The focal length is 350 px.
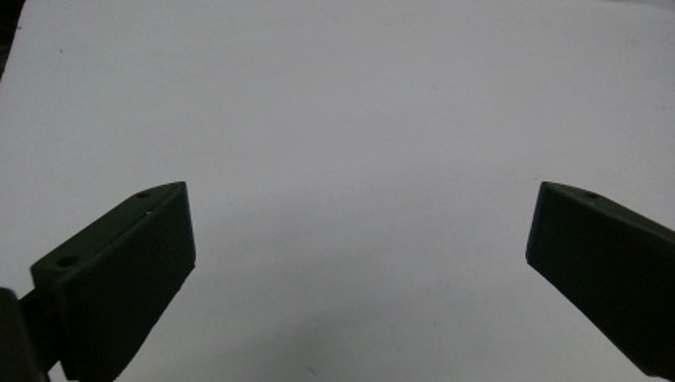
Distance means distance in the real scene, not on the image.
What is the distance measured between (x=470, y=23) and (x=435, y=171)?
13.5 centimetres

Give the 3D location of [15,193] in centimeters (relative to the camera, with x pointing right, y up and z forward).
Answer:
(-15.8, -0.1, 16.8)

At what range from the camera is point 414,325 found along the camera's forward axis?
14.7 cm

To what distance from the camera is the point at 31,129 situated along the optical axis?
187 mm

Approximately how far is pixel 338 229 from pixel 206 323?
0.070 meters

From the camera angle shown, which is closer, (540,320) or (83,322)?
(83,322)

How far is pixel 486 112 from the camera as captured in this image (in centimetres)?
21.0

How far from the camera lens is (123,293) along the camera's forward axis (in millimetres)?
63

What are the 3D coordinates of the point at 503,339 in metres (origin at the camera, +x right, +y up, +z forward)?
(0.070, -0.063, 0.146)

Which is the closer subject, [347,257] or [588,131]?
[347,257]

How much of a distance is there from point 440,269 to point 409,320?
2.8cm

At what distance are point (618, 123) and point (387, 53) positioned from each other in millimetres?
149

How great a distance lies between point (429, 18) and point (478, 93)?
0.074 m

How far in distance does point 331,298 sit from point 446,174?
0.090m

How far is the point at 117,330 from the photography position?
6.2cm

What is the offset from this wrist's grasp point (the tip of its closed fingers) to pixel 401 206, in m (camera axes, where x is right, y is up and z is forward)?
(0.023, -0.006, 0.063)

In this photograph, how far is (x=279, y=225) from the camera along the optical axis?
167mm

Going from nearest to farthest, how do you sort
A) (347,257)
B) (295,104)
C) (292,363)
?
(292,363) < (347,257) < (295,104)

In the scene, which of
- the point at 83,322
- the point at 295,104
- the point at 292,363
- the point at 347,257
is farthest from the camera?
the point at 295,104

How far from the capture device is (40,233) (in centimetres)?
15.8

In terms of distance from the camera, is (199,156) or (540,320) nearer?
(540,320)

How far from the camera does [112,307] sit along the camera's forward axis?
2.38 inches

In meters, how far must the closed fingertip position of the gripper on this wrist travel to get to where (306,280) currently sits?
0.062

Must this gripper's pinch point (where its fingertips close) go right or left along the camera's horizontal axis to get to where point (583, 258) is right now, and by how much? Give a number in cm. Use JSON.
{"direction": "right", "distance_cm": 4.7}

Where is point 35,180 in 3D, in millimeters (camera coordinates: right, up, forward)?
(-151, 5, 171)

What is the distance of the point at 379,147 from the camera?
0.633ft

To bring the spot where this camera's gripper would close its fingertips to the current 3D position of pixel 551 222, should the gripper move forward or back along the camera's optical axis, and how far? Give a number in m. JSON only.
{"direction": "back", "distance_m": 0.023}
